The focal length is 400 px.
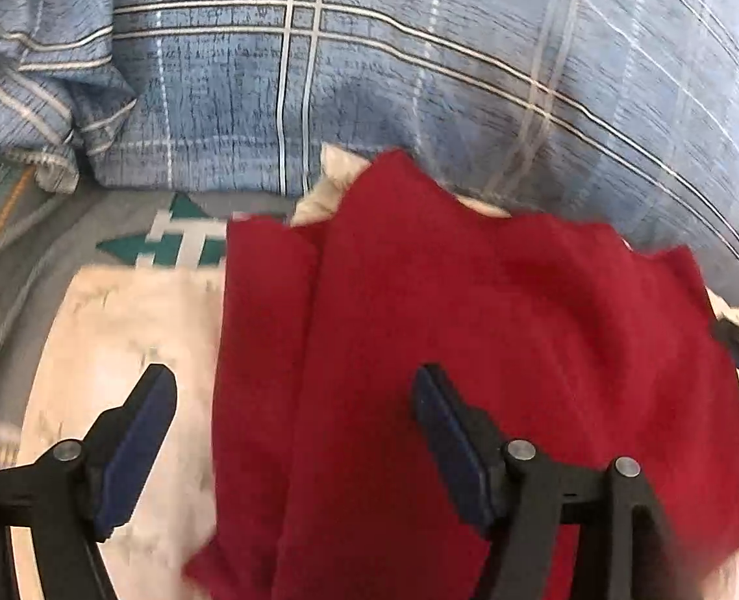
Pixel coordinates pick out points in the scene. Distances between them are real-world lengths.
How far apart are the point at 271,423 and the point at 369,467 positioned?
35mm

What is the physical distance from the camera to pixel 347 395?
125 millimetres

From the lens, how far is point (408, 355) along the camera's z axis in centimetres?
13.6

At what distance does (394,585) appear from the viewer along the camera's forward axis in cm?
9.8

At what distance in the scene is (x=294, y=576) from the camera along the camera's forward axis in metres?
0.096

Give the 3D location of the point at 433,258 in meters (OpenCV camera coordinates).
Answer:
(0.027, -0.017, 0.164)

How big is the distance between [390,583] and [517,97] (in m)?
0.243

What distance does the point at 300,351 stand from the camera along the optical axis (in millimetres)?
138

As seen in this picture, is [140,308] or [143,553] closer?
[143,553]

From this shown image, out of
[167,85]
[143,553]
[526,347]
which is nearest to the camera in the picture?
[143,553]

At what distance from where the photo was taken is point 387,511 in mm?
109

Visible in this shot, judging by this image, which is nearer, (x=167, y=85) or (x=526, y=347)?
(x=526, y=347)

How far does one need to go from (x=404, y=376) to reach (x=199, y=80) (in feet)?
0.608

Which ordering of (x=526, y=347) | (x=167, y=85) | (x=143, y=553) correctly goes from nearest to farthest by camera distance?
(x=143, y=553) → (x=526, y=347) → (x=167, y=85)

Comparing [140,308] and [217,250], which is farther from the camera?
[217,250]

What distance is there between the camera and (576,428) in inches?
5.03

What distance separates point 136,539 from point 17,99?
0.696 feet

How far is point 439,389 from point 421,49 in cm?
17.6

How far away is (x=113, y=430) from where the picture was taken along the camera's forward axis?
7.2 cm

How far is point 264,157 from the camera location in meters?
0.230

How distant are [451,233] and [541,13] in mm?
154

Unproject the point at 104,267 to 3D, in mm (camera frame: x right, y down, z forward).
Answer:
(-134, -14, 171)

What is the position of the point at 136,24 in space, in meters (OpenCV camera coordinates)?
(-0.121, -0.150, 0.150)
